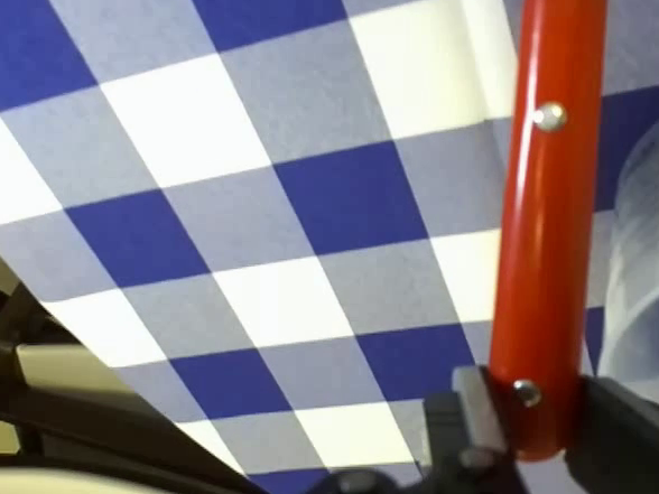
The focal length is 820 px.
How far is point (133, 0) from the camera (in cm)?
25.0
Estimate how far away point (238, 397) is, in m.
0.37
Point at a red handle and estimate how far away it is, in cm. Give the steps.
Position in the image: (537, 334)
Edge pixels: (503, 221), (589, 228)
Apparent span = sqrt((589 - 503)^2 + (228 - 221)^2) = 86 px
Physical span ≈ 1.6 cm
Depth = focal length * physical span / apparent span = 820 * 1.6 / 86 = 15.3 cm
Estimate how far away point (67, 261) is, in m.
0.33
